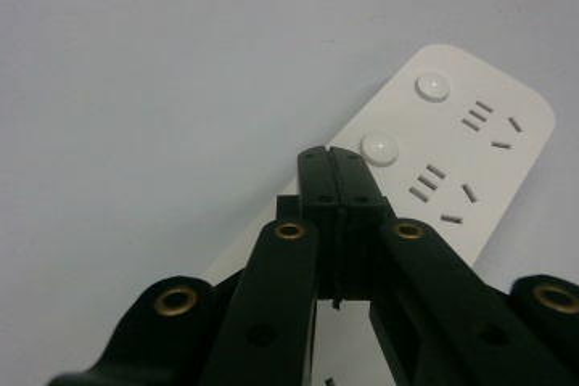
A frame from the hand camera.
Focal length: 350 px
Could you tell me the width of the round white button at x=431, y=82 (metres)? 0.014 m
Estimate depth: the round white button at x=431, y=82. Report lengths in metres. 0.151 m
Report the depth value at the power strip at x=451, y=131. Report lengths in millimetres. 143 mm
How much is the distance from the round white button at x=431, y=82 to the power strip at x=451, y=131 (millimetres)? 24 mm
